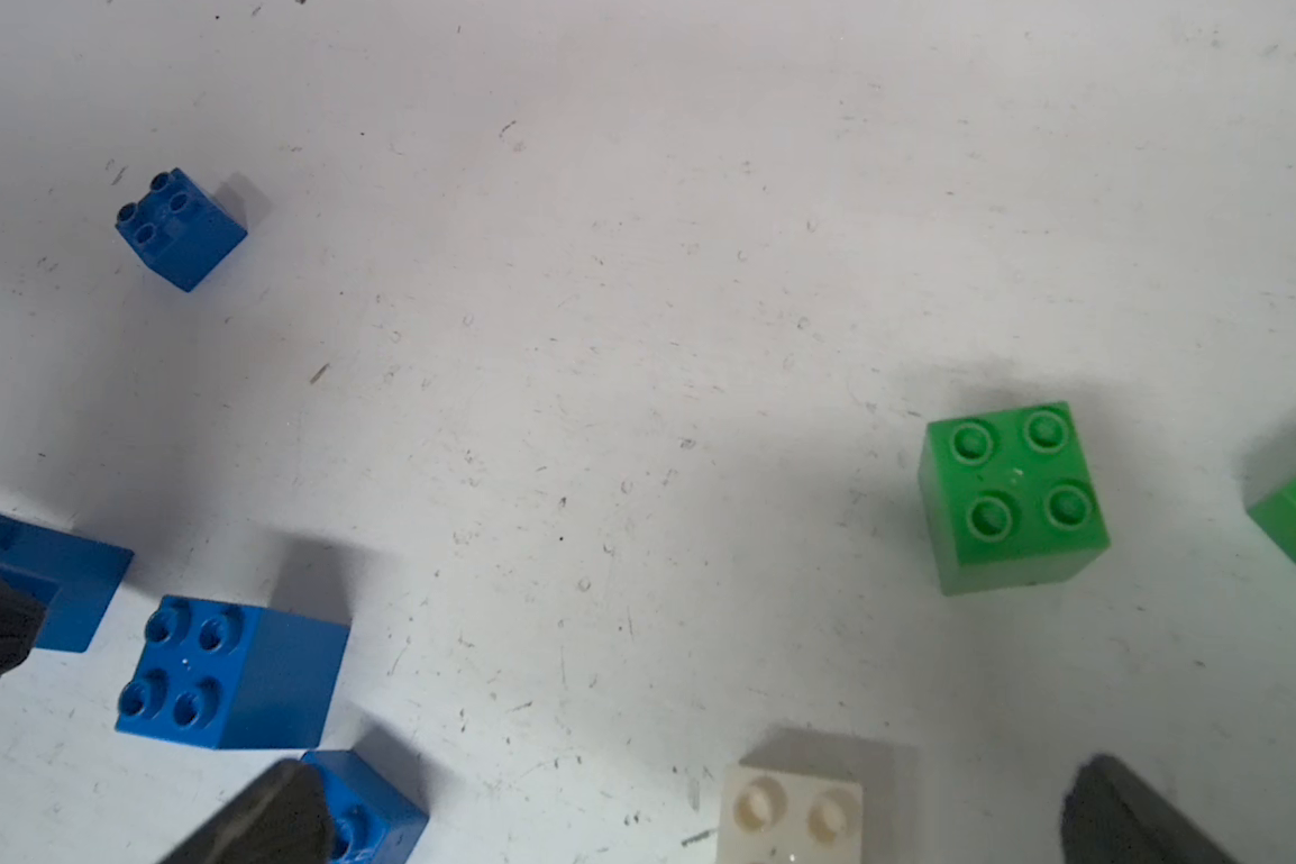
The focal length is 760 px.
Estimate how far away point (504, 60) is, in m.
0.313
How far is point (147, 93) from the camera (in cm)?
35.4
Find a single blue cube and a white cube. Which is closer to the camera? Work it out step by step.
Single blue cube: pixel (182, 228), depth: about 28.4 cm
White cube: pixel (796, 857), depth: about 16.4 cm
Comparison: 16.4 < 28.4
Closer to the camera: white cube
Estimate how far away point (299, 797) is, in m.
0.091
